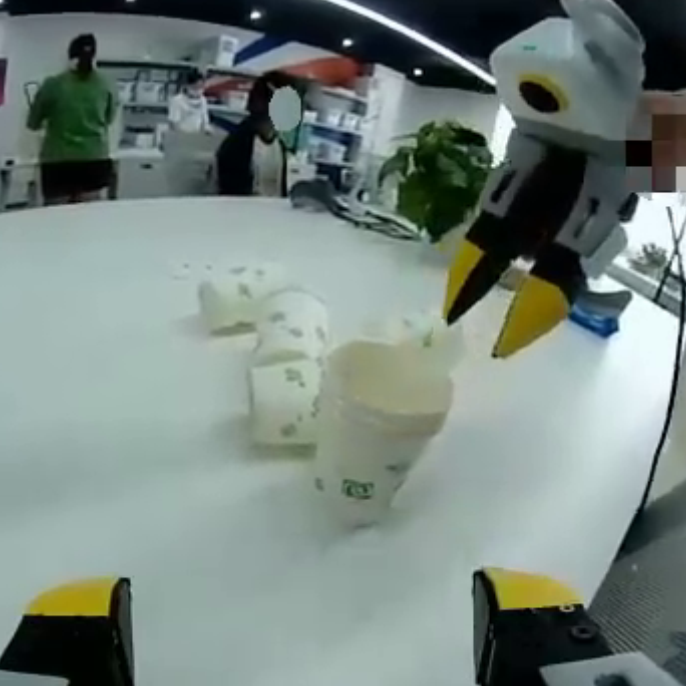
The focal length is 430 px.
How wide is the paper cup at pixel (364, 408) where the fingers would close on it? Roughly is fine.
Approx. 6 centimeters
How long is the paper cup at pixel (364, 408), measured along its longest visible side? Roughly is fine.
Approx. 11 centimeters
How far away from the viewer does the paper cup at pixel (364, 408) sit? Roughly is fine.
Approx. 21 centimeters
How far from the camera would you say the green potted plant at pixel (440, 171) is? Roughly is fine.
Approx. 75 centimeters
